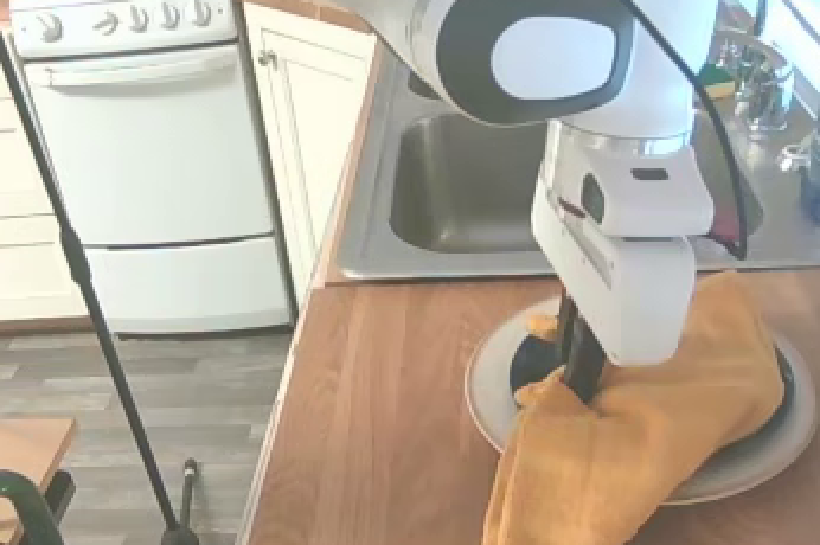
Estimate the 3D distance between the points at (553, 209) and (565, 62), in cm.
18.5
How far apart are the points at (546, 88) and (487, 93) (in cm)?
3.2
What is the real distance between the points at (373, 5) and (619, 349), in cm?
26.1
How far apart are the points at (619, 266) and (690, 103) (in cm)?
11.3
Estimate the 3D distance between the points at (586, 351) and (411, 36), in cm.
24.8
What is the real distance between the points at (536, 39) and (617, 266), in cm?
13.6
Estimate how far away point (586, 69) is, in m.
0.490
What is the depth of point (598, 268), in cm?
56.8
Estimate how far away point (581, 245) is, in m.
0.598
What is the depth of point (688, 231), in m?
0.516
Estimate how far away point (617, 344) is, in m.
0.535
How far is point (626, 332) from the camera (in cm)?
52.8
